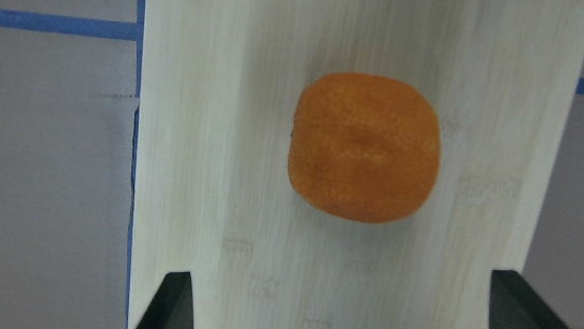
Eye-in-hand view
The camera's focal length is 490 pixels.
What distance lies between the orange and the tips of the gripper?
0.048 metres

